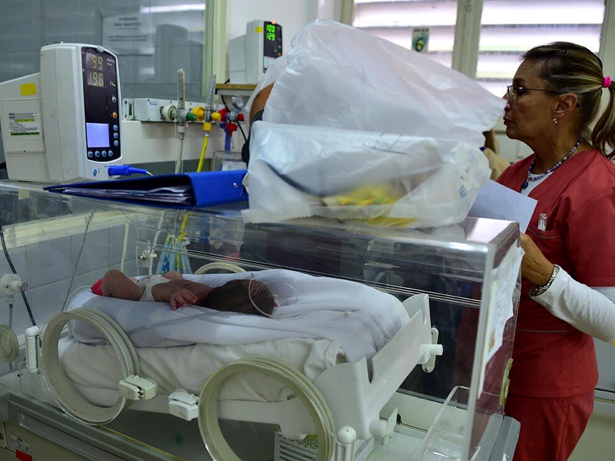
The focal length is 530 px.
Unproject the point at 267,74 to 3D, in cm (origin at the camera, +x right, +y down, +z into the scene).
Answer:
(-8, -30, 103)

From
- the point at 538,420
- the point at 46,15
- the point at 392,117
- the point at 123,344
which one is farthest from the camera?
the point at 46,15

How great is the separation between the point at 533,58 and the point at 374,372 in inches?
40.6

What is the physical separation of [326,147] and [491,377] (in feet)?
1.51

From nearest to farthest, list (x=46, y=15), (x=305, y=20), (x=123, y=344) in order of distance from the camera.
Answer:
(x=123, y=344), (x=46, y=15), (x=305, y=20)

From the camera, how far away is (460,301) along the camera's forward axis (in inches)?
35.4

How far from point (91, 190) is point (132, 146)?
1326mm

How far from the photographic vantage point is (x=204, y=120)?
237cm

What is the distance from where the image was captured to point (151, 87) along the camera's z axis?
2.45m

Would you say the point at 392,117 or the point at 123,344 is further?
the point at 123,344

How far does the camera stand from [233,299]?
1.03m

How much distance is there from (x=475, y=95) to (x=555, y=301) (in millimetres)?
622

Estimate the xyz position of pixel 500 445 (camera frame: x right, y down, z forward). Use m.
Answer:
(0.37, 0.41, 1.03)

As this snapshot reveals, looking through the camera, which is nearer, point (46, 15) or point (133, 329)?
point (133, 329)

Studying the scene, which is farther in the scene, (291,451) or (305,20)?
(305,20)

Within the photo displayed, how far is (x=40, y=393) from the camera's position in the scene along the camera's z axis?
1091 millimetres

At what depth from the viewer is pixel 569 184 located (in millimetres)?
1331

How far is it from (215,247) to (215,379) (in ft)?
1.03

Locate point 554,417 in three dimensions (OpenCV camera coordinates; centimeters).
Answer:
(62, 48, 138)

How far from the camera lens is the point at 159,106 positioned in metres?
2.27

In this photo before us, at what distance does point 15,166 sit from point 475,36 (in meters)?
2.91

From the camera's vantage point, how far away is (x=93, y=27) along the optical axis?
2247 mm

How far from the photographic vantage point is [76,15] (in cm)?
216
